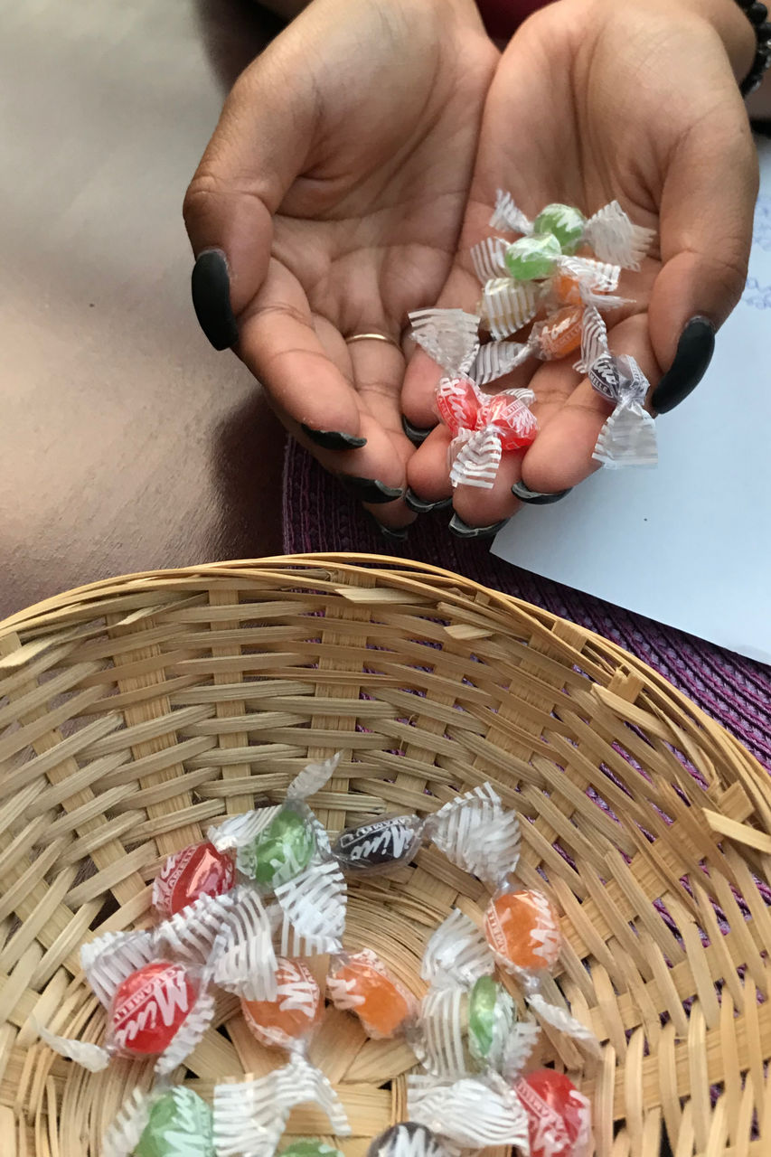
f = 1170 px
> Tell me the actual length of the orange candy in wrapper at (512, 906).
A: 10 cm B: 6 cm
B
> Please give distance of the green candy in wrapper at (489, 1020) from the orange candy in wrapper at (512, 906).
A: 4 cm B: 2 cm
B
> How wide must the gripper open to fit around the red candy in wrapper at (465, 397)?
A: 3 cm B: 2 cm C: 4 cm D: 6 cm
B
